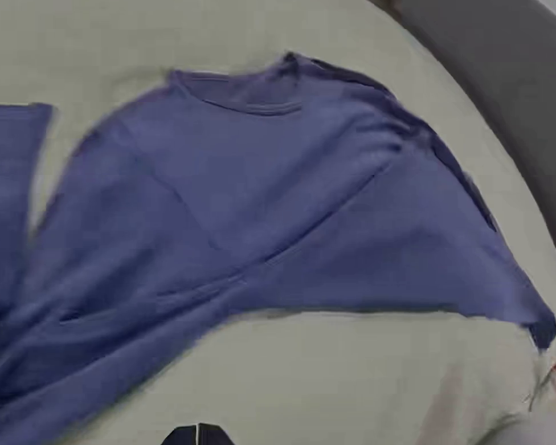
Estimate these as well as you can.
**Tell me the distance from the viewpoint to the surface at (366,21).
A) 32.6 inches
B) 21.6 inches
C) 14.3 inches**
A

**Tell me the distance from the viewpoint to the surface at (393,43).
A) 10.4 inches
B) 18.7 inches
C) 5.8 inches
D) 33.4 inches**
D

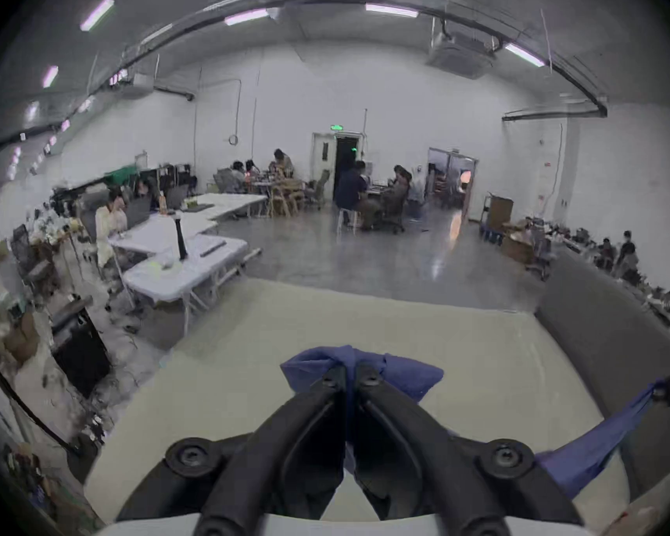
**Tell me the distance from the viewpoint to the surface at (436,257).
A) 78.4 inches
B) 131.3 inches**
B

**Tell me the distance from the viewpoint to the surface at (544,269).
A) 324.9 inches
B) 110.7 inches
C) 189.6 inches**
B

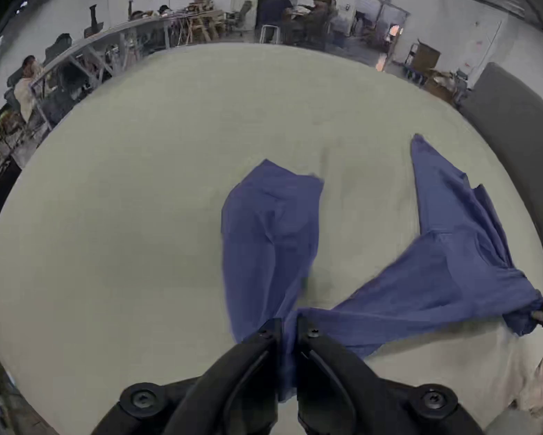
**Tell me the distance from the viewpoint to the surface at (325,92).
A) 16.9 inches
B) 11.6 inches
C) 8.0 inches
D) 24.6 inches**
A

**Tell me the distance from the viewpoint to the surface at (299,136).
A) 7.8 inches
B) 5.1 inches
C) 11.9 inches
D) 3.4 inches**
C

